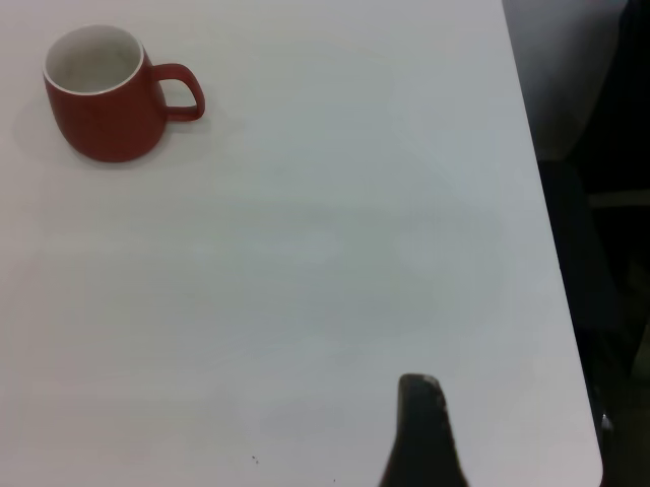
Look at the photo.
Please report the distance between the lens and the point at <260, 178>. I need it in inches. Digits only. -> 21.9
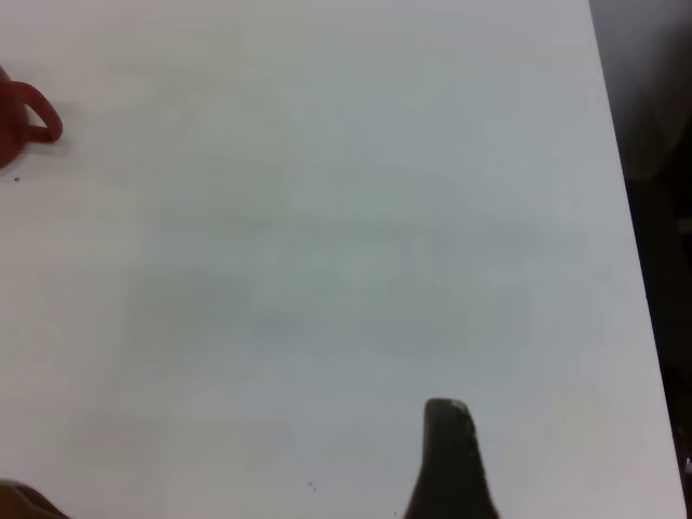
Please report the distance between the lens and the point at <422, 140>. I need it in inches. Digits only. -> 23.2
